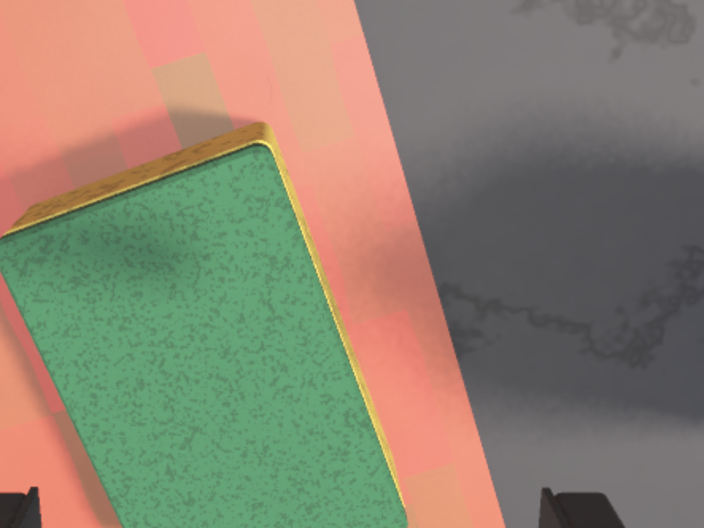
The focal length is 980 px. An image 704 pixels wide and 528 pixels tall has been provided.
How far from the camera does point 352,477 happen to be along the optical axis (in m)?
0.224

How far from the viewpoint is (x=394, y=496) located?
0.742 ft

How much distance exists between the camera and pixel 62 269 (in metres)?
0.204

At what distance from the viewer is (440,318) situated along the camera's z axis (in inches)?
9.82

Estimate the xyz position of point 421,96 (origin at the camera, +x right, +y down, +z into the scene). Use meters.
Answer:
(0.016, -0.039, 0.234)

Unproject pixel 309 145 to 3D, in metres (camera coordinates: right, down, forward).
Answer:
(-0.010, -0.028, 0.234)

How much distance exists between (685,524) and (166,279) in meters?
0.162

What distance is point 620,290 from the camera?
0.830ft

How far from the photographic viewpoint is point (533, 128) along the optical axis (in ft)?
0.783

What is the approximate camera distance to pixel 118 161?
231 millimetres

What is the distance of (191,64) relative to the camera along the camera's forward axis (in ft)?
0.740
